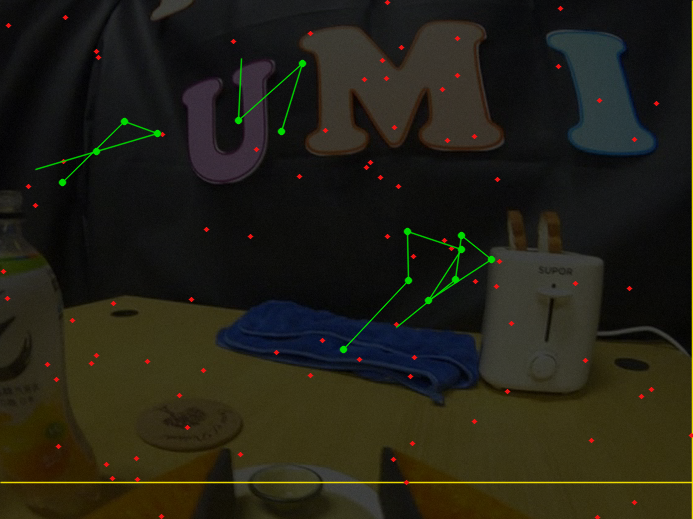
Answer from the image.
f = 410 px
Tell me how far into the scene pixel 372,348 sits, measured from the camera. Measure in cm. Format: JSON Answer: {"value_cm": 46.1}
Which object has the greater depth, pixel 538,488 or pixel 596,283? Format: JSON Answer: {"value": "pixel 596,283"}
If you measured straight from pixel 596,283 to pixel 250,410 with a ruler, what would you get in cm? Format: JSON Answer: {"value_cm": 37.4}
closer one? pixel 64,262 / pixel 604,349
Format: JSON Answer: {"value": "pixel 604,349"}
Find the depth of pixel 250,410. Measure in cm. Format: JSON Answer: {"value_cm": 34.1}
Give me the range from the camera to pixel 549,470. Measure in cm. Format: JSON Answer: {"value_cm": 23.2}
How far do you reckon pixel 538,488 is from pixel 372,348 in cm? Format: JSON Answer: {"value_cm": 27.8}
